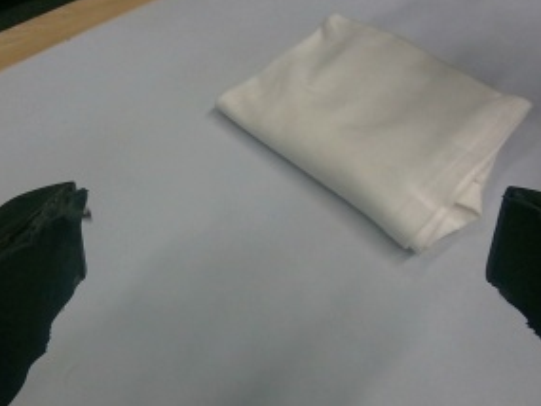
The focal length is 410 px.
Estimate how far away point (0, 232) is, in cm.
6.6
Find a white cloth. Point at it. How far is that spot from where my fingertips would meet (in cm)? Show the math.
Where the fingertips would meet: at (282, 211), depth ≈ 11.4 cm
White cloth: at (390, 126), depth ≈ 26.8 cm
Forward = object depth - fingertip depth = 26.8 - 11.4 = 15.4 cm
Right of the fingertips ≈ 8.4 cm
Down from the fingertips ≈ -4.5 cm
Total distance = √(forward² + right² + down²) = √(15.4² + 8.4² + (-4.5)²) = 18.1 cm
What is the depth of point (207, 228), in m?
0.252
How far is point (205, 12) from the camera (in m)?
0.405
